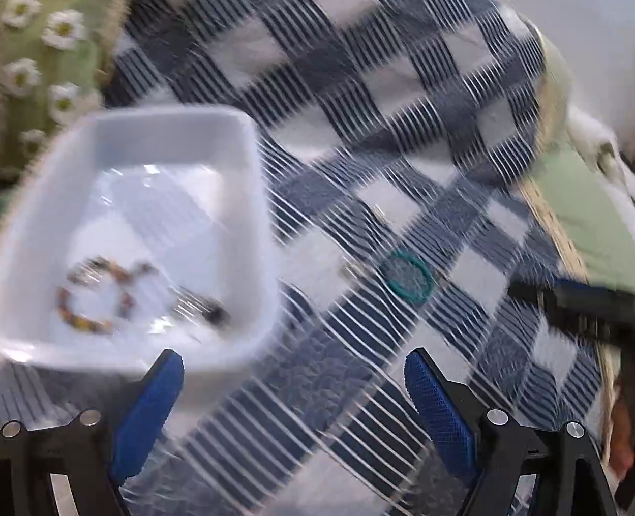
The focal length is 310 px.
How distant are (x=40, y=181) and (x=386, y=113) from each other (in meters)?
0.430

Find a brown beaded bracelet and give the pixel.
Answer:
(95, 300)

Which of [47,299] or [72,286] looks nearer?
[47,299]

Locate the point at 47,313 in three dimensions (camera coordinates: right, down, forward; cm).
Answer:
(-21.6, 4.3, 18.0)

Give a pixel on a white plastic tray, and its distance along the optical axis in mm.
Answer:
(240, 145), 290 mm

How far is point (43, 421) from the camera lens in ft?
0.453

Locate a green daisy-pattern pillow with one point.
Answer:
(47, 33)

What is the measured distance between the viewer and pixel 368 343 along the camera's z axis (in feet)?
0.844

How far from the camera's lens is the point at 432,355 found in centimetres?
26.5

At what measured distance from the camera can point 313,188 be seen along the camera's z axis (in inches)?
14.33

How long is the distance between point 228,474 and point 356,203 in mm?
307

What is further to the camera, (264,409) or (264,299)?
(264,409)

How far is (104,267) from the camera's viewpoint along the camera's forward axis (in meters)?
0.228

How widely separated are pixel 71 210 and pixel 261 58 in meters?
0.287

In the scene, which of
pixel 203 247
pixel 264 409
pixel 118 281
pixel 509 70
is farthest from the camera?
pixel 509 70

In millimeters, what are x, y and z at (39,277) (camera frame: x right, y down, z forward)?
(-221, 13, 178)

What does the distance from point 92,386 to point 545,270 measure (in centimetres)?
54.0

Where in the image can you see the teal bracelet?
(408, 277)

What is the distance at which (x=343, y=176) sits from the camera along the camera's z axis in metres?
0.394

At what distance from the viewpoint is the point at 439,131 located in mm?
430

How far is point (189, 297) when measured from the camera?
0.241 meters
